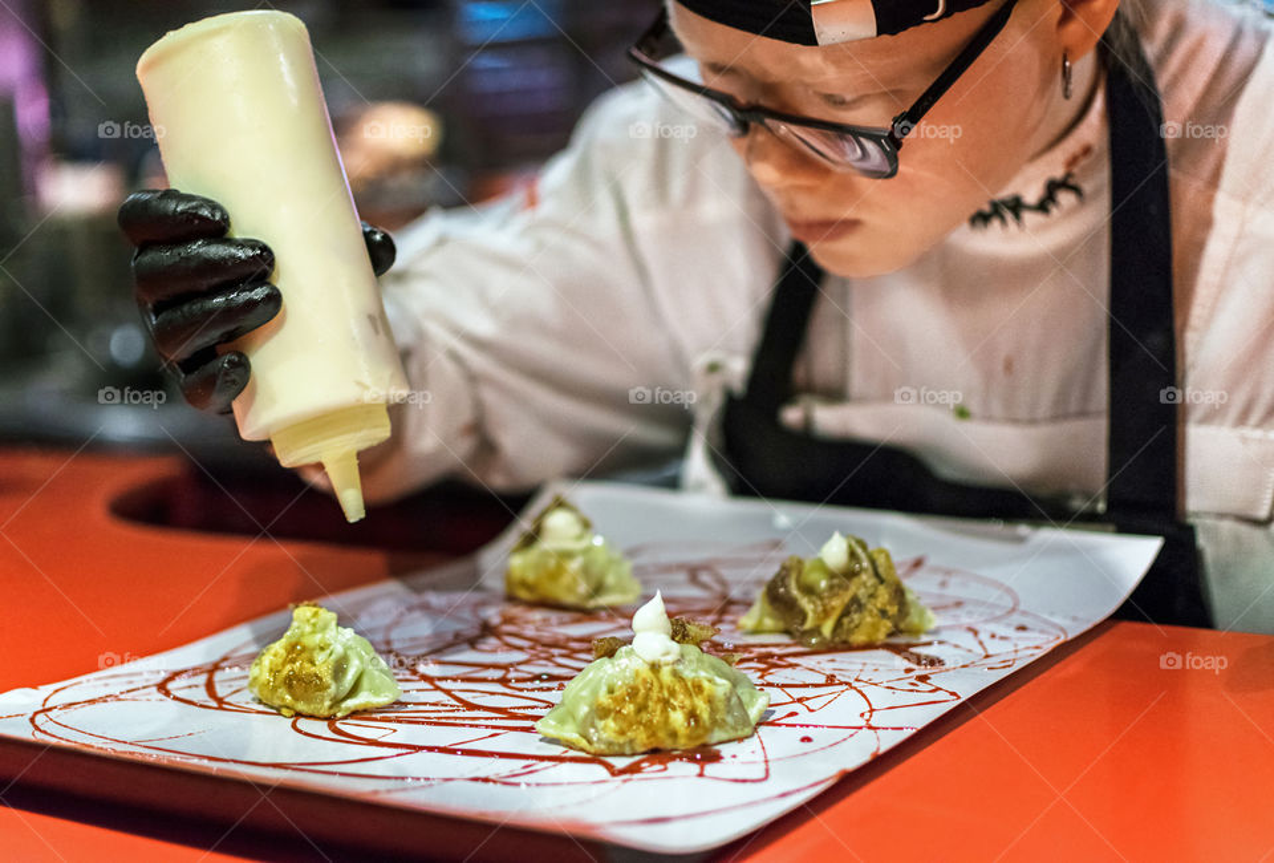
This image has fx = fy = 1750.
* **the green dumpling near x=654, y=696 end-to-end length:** 8.7 centimeters
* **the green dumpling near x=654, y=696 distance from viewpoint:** 65.9 centimeters
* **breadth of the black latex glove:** 9.9 centimeters
